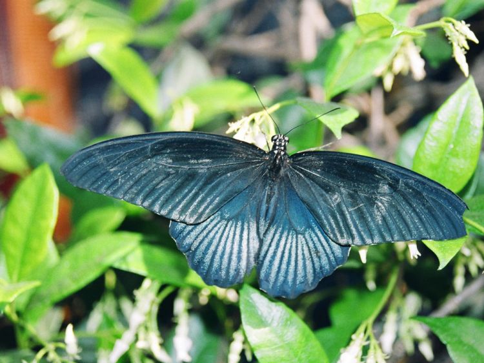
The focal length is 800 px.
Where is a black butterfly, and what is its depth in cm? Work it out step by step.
Pixel: (268, 203)
Endpoints: (64, 174), (464, 229)
Size in pixels = sqrt((464 - 64)**2 + (229 - 174)**2) = 404 px
Real size ~ 12.3 cm
Distance = focal length * real size / size in pixels = 800 * 12.3 / 404 = 24.4 cm
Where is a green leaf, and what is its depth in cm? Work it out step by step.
Pixel: (80, 268)
Endpoints: (26, 308), (136, 233)
Size in pixels = sqrt((136 - 26)**2 + (308 - 233)**2) = 133 px
Real size ~ 4.3 cm
Distance = focal length * real size / size in pixels = 800 * 4.3 / 133 = 25.9 cm
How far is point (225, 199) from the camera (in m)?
0.253
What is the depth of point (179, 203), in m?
0.245
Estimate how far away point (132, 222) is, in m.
0.297
